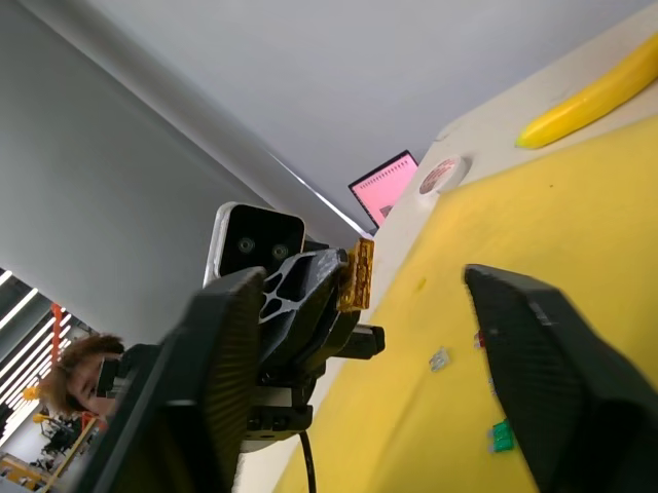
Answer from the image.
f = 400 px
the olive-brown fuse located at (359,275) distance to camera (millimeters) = 115
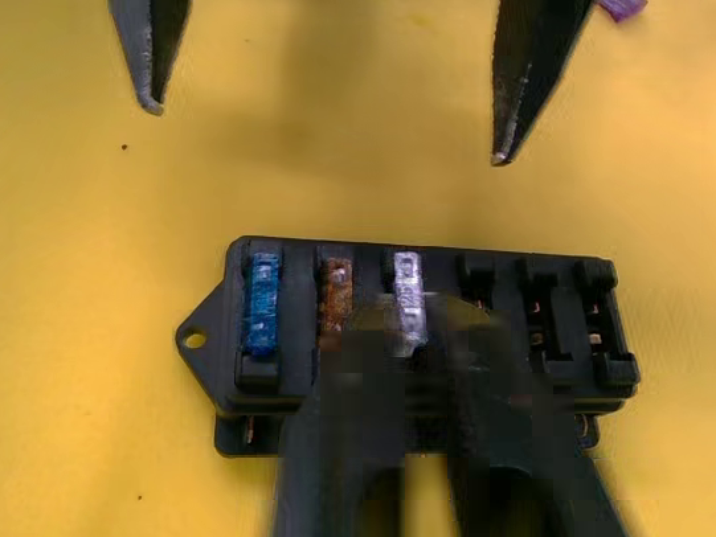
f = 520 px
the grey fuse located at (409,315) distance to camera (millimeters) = 98
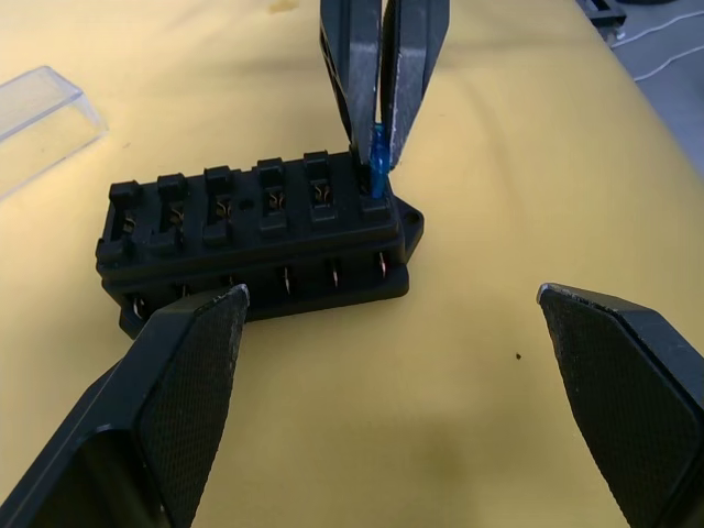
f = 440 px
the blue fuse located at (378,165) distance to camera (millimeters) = 119
